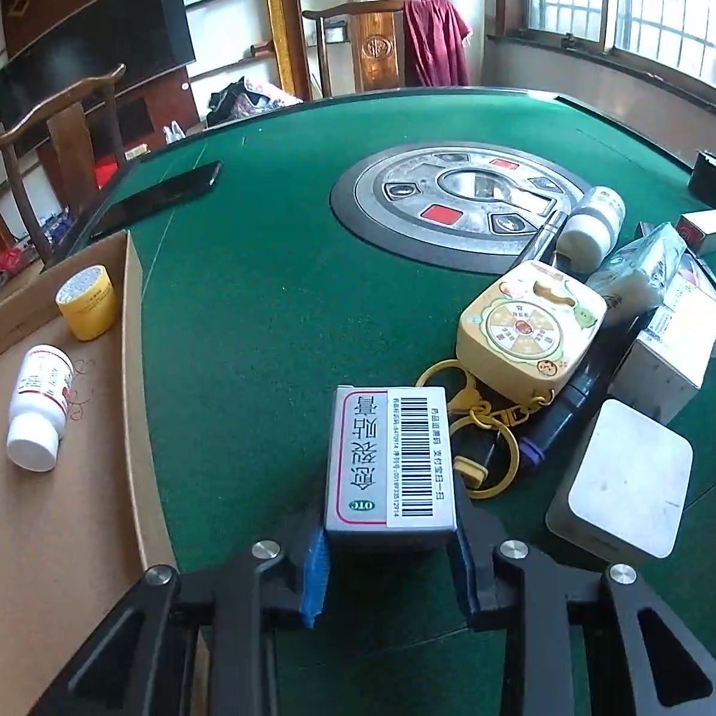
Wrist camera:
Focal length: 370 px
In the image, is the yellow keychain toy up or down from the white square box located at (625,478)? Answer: up
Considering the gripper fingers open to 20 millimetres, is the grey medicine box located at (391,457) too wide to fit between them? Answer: yep
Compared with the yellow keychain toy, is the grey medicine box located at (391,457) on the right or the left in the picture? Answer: left
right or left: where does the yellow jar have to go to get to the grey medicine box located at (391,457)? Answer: right
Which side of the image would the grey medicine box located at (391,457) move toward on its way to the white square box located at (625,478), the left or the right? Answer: right
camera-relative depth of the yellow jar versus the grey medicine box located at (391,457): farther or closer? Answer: farther
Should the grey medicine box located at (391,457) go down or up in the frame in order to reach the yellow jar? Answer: up
